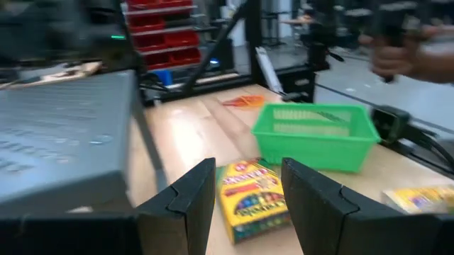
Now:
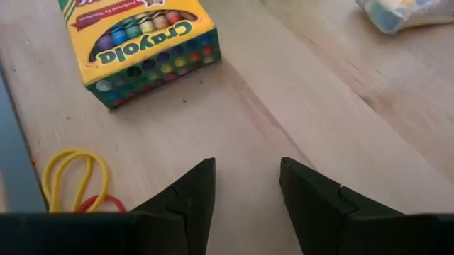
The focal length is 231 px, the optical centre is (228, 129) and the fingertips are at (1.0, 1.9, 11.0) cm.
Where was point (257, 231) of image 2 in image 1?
out of view
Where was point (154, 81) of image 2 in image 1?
[263, 230]
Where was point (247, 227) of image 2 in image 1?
out of view
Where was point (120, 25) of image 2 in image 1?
[247, 196]
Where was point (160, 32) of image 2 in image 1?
[269, 203]
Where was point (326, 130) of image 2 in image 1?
out of view
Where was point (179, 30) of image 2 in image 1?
[279, 203]
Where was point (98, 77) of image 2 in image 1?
[239, 223]
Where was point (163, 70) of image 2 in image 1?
[269, 224]
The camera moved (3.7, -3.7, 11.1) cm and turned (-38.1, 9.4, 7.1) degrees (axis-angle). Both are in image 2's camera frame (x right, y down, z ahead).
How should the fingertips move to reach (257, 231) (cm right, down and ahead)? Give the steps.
Same point in image 1: out of view, so can't triangulate
Depth by eye ≈ 10.2 cm
Right of the camera = (x − centre x) × depth ÷ focal length = (257 − 228) × 10.2 ÷ 231 = 1.3 cm
Down from the camera = (y − centre y) × depth ÷ focal length = (231 − 129) × 10.2 ÷ 231 = 4.5 cm
Offset = (right, down, depth) − fingertips = (1.3, 4.5, 10.2) − (1.0, 1.9, 11.0) = (0.3, 2.6, -0.8) cm
Would closing now pinch that exact spot? no
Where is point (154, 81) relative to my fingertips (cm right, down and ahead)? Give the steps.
Same point in image 1: (263, 230)
Lens distortion: small
Corrected for the turn = (263, 230) rotated by (38.1, -9.4, -7.1) degrees = (225, 67)
Shift in x = 225 − 154 = 71 px
Pixels from centre = 225 − 228 = -3 px
Depth = (focal length × move right − pixels from centre × move ahead) ÷ shift = (231 × 3.7 − (-3) × 11.1) ÷ 71 = (854.7 − (-33.3)) ÷ 71 = 888 ÷ 71 = 12.5 cm
Right of the camera = (x − centre x) × depth ÷ focal length = (154 − 228) × 12.5 ÷ 231 = -4.0 cm
Down from the camera = (y − centre y) × depth ÷ focal length = (81 − 129) × 12.5 ÷ 231 = -2.6 cm
Offset = (right, down, depth) − fingertips = (-4.0, -2.6, 12.5) − (1.0, 1.9, 11.0) = (-5.0, -4.5, 1.5) cm
Would closing now pinch that exact spot? no
